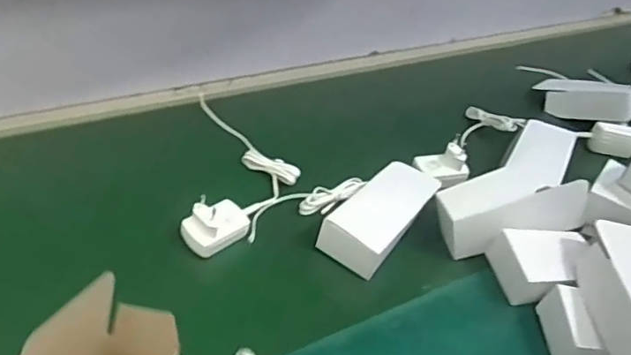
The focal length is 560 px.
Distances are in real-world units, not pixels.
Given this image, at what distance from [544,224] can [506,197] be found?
0.059m

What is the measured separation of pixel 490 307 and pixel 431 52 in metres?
0.563

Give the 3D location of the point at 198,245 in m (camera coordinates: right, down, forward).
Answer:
(-0.113, 0.065, 0.539)

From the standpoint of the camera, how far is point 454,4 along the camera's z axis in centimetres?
103.1

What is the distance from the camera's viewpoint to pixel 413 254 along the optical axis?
0.602 metres

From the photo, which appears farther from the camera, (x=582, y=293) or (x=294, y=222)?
(x=294, y=222)

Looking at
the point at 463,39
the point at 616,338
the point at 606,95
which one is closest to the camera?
the point at 616,338

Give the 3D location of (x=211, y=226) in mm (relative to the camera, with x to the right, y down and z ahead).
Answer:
(-98, 46, 527)

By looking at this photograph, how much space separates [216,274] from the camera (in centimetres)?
57.4

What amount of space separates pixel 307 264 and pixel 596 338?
267 millimetres

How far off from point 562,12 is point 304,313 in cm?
91.8

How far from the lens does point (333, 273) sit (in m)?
0.572

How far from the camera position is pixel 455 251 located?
1.913 feet

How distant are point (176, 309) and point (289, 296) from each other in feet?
0.382

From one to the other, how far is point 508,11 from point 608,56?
251 millimetres

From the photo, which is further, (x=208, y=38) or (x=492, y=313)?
(x=208, y=38)

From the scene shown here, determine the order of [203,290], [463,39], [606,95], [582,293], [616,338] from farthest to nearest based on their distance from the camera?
[463,39]
[606,95]
[203,290]
[582,293]
[616,338]

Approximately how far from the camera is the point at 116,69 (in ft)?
2.637

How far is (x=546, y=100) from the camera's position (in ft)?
2.857

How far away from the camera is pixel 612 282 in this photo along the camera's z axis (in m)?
0.488

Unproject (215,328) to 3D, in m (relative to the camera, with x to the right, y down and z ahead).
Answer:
(-0.099, 0.150, 0.556)

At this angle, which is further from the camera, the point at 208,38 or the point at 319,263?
the point at 208,38

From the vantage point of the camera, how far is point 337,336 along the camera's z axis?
0.493m
